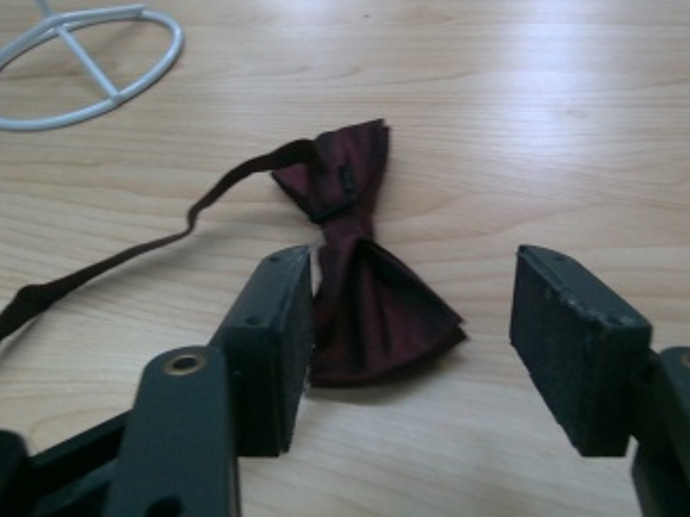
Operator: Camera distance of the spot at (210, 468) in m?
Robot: 0.052
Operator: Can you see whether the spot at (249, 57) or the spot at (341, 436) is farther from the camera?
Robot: spot at (249, 57)
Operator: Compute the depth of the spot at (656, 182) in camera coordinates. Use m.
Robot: 0.189
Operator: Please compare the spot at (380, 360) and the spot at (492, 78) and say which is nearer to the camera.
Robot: spot at (380, 360)
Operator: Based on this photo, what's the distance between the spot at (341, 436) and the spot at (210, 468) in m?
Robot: 0.104
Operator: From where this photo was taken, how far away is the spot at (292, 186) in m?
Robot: 0.201
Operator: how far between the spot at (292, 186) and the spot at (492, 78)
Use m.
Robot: 0.132
